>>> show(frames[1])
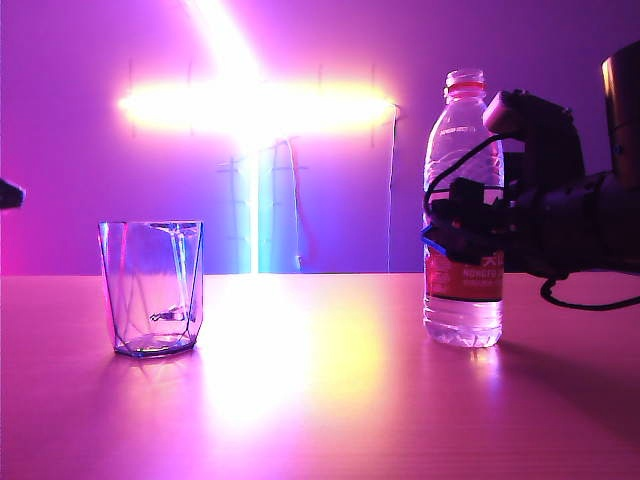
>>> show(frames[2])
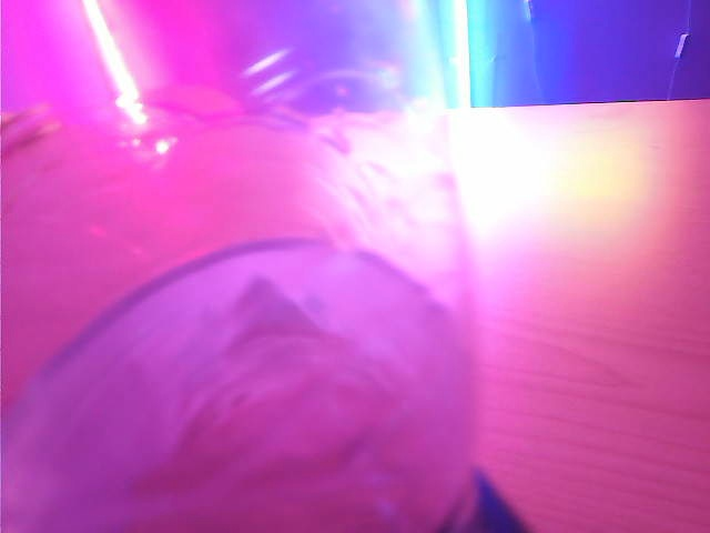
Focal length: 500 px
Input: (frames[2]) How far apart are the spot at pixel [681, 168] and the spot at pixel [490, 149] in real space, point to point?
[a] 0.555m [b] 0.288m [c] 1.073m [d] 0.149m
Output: d
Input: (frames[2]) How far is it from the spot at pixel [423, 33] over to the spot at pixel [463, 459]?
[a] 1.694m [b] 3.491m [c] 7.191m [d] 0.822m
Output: a
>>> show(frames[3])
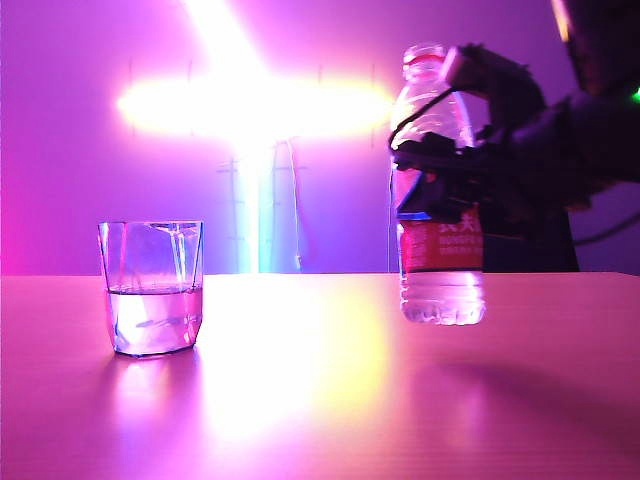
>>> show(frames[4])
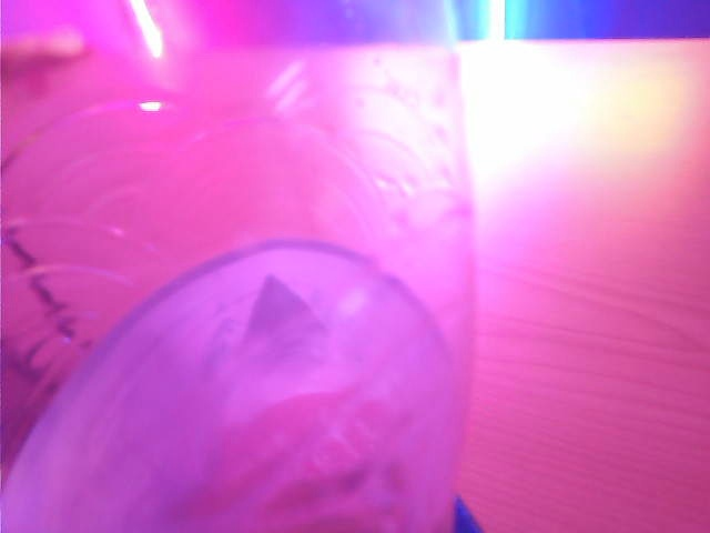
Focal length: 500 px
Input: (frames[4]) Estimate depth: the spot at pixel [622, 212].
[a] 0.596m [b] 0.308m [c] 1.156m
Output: b
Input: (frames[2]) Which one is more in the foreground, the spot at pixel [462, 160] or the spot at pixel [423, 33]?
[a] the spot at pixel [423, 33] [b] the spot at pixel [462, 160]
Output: b
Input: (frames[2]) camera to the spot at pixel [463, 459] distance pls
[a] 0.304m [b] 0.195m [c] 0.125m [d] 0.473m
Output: b
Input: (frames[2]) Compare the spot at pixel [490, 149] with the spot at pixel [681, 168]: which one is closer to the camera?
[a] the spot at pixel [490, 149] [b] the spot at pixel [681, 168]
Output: b
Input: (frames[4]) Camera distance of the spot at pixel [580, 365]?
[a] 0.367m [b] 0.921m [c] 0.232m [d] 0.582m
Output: c
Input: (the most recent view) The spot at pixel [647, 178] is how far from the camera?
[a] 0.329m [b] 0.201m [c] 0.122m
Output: a
